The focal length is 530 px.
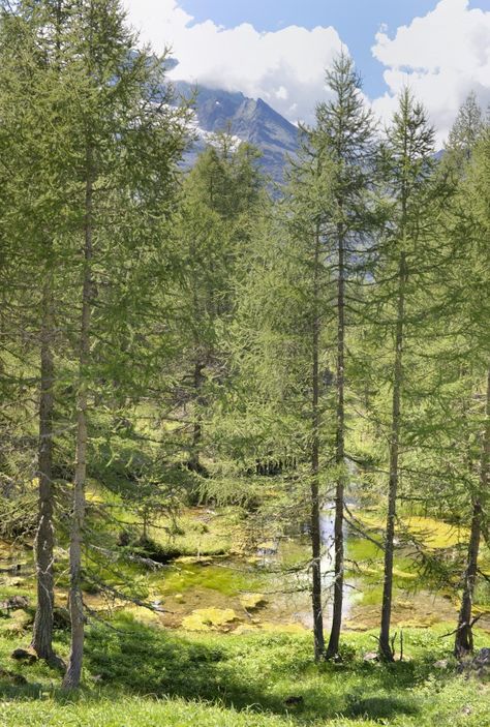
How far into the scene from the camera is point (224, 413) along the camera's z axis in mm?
14672

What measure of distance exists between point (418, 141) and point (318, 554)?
11860mm

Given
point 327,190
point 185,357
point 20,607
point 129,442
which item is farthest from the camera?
point 185,357

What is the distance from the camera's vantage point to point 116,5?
984cm

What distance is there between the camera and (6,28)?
12508mm

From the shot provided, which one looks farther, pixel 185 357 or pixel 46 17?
pixel 185 357

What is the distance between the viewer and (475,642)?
16094mm

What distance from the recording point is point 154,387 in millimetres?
11633

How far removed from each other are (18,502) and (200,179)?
3217 cm

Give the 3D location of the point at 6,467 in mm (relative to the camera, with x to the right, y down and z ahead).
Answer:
(-7714, 3380, 17078)

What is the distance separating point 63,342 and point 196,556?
15062mm

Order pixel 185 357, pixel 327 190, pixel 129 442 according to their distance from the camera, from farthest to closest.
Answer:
1. pixel 185 357
2. pixel 327 190
3. pixel 129 442

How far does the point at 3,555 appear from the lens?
872 inches

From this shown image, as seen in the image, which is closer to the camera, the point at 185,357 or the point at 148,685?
the point at 148,685

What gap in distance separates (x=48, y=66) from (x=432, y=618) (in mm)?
20753

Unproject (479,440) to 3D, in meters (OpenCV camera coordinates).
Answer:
(6.86, 2.24, 15.46)

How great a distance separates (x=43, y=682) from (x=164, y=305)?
27.8 ft

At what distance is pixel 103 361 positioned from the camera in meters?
10.8

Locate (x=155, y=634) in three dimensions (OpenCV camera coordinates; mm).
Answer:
(-2847, 8624, 16797)

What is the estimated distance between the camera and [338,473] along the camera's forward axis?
12555 mm

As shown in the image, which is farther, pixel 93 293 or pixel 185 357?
pixel 185 357

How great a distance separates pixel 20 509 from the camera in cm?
1209

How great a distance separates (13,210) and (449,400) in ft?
37.0
